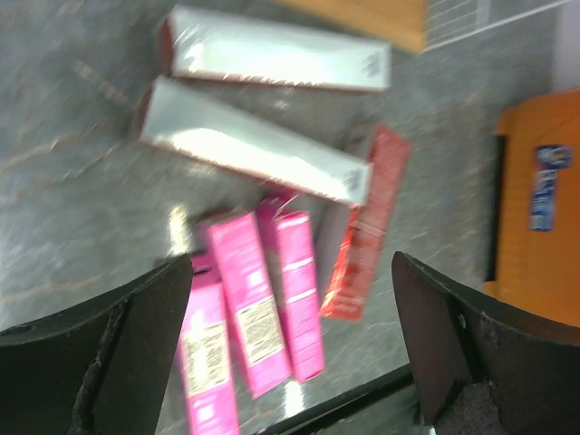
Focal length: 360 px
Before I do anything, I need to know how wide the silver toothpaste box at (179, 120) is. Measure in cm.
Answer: 4.0
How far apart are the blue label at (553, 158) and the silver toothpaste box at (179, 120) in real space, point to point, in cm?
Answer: 49.2
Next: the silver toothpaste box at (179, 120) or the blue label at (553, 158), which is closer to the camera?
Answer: silver toothpaste box
